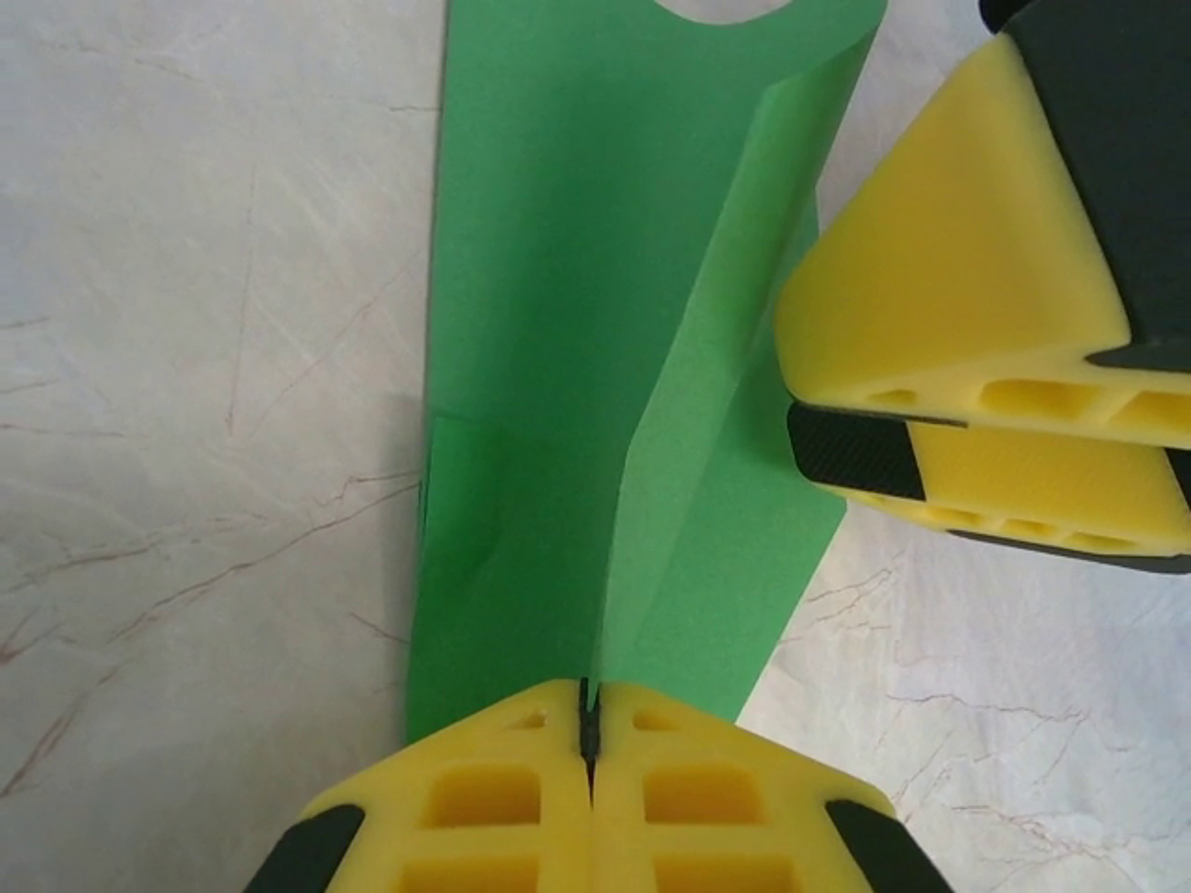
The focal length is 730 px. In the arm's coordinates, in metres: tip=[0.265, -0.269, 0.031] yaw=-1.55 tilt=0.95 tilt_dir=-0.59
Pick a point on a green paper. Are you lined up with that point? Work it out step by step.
Green paper: pixel (626, 529)
Where the gripper would land if it went straight down: (528, 719)
Offset right in the image: about 0.016 m
Offset up in the image: about 0.029 m
Image right, in the arm's axes = (cos(yaw), sin(yaw)) = (cos(-1.55), sin(-1.55)) = (0.021, -1.000)
Image up, in the arm's axes = (-sin(yaw), cos(yaw)) = (1.000, 0.021)
Move = offset right * image right + offset up * image up = 0.016 * (0.021, -1.000) + 0.029 * (1.000, 0.021) = (0.029, -0.015) m
Target = tip + move = (0.265, -0.269) + (0.029, -0.015) = (0.294, -0.284) m
Length of the move = sqrt(0.029^2 + (-0.015)^2) = 0.033 m
Lined up (within 0.02 m)? 0.033 >= 0.02, so no
